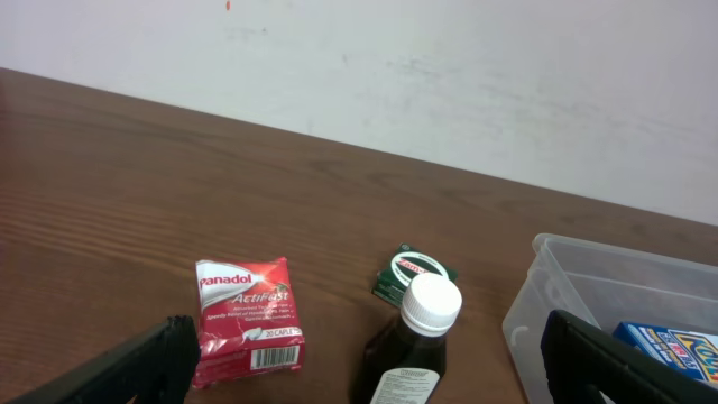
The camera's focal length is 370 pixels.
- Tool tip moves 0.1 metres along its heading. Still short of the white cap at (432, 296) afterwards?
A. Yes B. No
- B
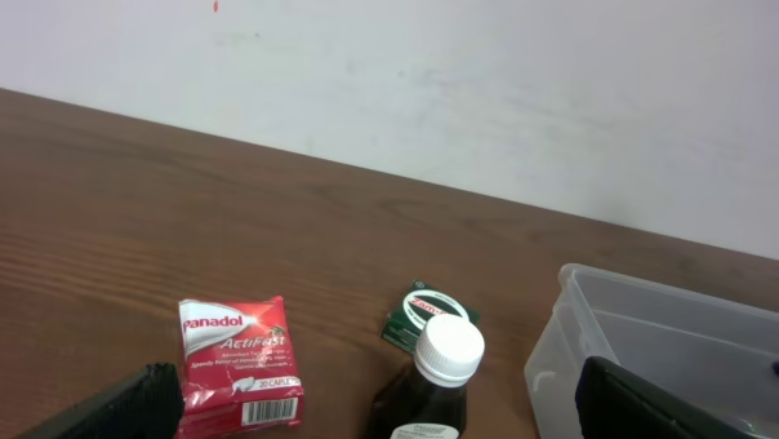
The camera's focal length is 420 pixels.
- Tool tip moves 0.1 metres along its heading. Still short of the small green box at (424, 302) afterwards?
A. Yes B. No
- A
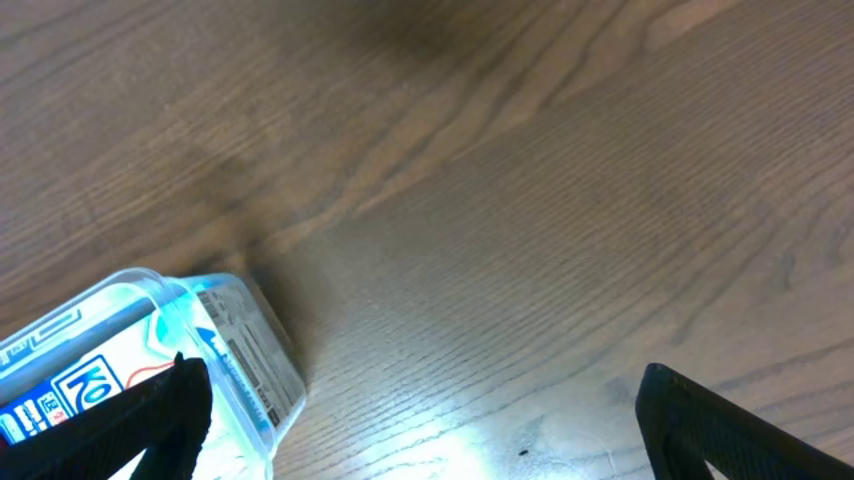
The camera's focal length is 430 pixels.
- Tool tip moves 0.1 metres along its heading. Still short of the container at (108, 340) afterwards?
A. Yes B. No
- A
